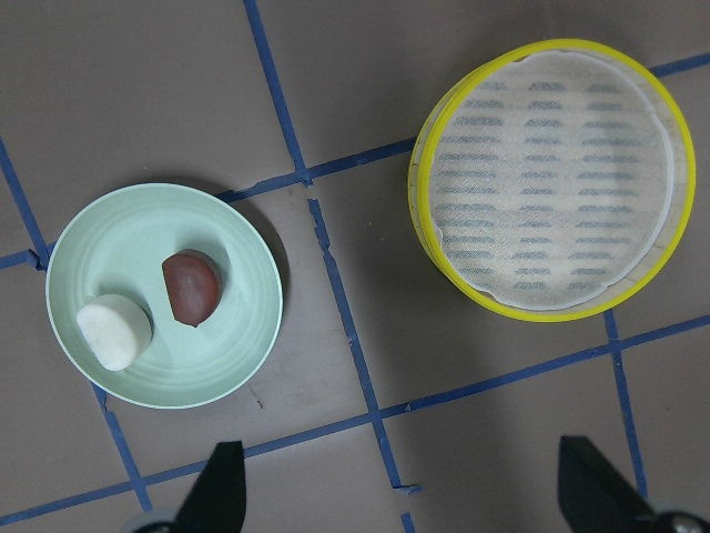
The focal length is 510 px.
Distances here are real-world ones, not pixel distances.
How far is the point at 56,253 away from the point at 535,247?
406 mm

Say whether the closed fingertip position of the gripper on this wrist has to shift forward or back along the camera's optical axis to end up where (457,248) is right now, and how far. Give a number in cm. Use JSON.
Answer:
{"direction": "forward", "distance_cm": 28.2}

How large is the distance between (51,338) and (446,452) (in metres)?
0.390

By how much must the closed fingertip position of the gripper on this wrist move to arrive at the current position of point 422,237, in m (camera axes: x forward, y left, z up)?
(0.280, -0.042, 0.084)

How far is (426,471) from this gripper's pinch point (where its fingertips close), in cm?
38.8

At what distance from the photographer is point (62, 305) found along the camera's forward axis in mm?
449

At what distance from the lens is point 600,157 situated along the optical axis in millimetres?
434

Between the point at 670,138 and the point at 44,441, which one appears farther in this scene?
the point at 44,441

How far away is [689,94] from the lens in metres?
0.455

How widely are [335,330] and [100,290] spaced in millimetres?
214

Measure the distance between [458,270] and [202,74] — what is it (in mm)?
273

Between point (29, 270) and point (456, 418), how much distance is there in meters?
0.419

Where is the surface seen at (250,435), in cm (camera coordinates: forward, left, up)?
(49.9, 10.4, -16.2)

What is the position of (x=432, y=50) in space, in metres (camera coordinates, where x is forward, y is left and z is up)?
(0.439, -0.063, 0.186)

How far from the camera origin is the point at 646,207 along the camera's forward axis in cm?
43.9

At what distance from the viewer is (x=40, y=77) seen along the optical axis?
1.407ft

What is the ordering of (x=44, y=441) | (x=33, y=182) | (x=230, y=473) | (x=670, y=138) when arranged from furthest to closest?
(x=44, y=441) → (x=33, y=182) → (x=670, y=138) → (x=230, y=473)

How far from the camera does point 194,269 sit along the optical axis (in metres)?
0.423

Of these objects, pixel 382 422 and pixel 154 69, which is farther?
pixel 382 422

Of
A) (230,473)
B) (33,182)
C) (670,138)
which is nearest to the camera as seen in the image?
(230,473)

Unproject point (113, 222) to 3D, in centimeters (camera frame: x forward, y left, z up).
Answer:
(44.5, 21.1, 4.0)

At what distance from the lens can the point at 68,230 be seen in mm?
426

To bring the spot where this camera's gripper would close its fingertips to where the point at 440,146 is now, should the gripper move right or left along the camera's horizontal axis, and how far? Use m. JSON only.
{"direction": "right", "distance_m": 0.056}

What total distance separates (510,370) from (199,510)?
16.91 inches

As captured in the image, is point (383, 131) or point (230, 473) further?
point (383, 131)

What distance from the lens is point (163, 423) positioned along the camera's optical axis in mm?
492

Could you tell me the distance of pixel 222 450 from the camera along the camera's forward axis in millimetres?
141
